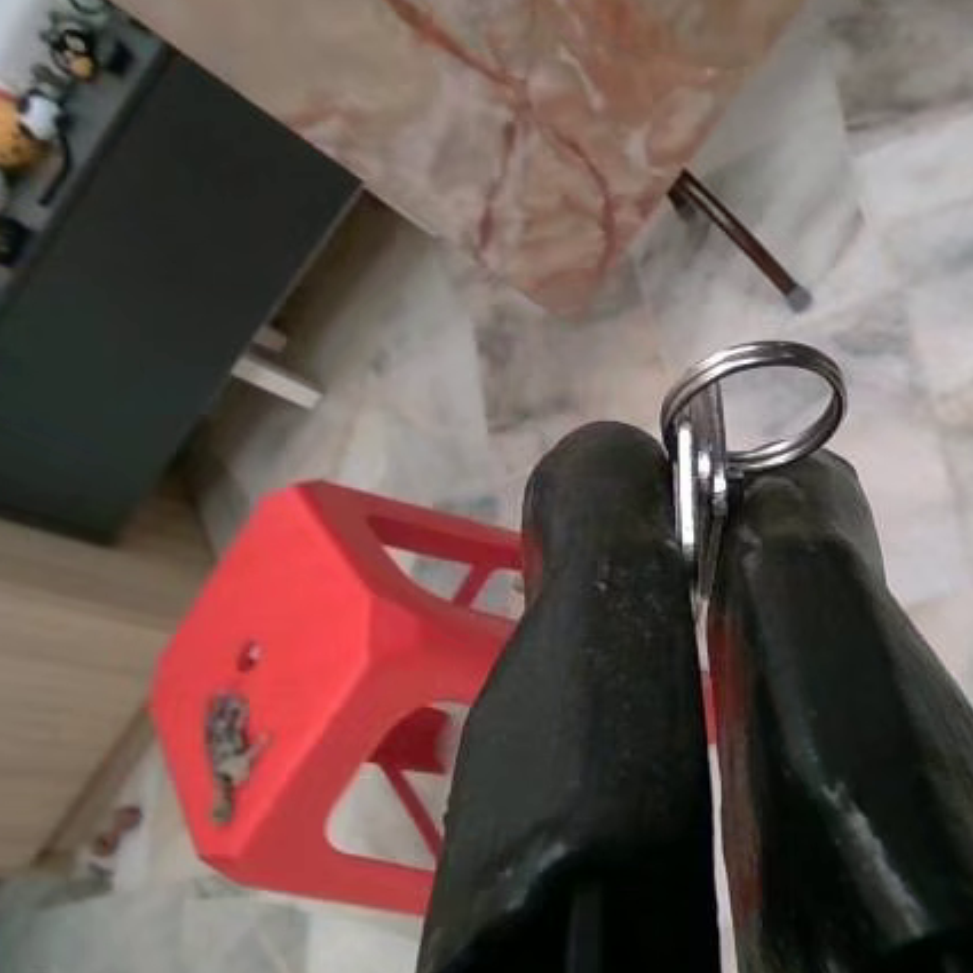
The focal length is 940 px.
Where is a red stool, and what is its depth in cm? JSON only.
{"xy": [307, 633], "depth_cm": 78.4}
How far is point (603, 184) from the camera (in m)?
0.979
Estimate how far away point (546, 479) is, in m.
0.088
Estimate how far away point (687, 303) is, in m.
1.297
